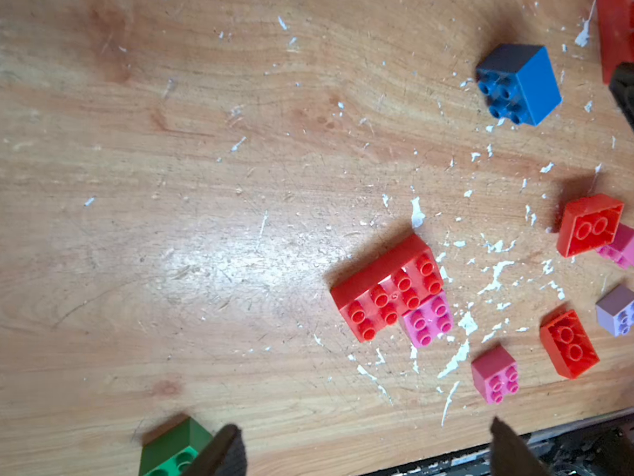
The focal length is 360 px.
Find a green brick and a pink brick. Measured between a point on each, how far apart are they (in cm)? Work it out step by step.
Green brick: pixel (166, 456), depth: about 20.6 cm
Pink brick: pixel (429, 323), depth: about 23.8 cm
Difference across the image: about 16.8 cm
Depth difference = 23.8 - 20.6 = 3.2 cm
Total distance = sqrt(difference across the image^2 + depth difference^2) = sqrt(16.8^2 + 3.2^2) = 17.1 cm
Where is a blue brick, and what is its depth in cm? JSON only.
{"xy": [515, 71], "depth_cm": 17.5}
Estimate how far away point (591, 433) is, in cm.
46.0
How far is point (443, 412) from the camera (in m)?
0.322
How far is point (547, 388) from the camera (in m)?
0.375
